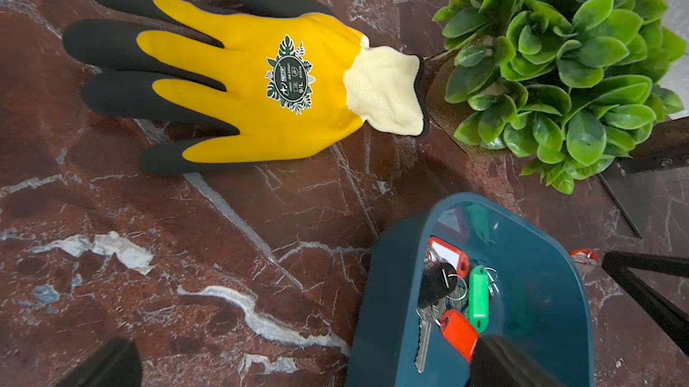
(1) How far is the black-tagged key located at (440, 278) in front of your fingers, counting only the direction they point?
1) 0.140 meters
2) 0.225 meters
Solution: 1
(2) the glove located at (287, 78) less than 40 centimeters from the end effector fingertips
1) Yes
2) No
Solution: 1
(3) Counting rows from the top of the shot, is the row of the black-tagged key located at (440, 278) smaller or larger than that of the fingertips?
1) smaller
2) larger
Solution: 1
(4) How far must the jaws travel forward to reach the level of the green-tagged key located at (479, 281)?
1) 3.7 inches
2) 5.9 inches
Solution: 2
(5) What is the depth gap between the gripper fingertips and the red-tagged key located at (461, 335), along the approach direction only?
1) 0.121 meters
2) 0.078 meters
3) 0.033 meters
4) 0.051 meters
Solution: 1
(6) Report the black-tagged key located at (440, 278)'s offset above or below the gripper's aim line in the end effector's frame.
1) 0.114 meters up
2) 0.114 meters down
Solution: 2
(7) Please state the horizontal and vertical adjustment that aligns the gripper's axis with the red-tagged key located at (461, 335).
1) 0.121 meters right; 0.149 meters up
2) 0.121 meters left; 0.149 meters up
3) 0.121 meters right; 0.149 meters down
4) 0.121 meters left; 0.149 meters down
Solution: 3
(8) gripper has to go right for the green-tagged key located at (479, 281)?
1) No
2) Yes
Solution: 2
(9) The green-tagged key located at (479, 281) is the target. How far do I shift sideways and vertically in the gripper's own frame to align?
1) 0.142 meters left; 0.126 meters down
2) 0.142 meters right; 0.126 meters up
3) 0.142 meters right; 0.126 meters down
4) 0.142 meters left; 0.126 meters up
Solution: 3
